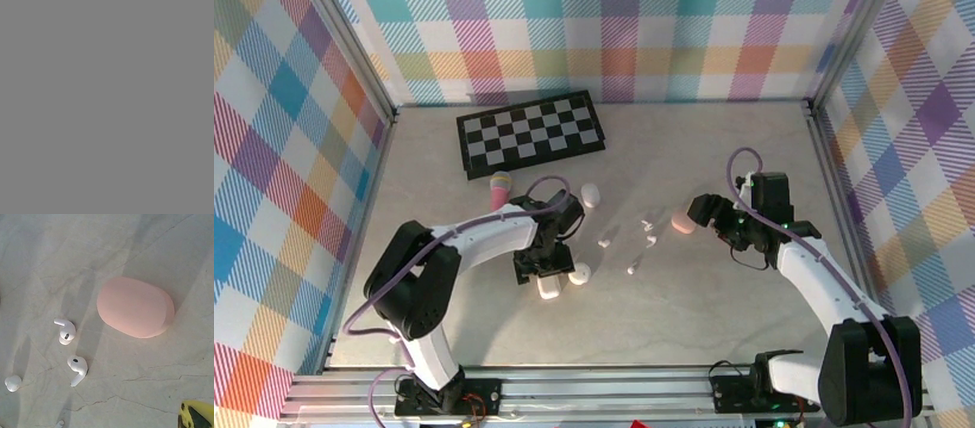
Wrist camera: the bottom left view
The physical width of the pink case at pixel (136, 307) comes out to 40 millimeters.
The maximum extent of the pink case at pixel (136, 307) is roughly 60 millimeters.
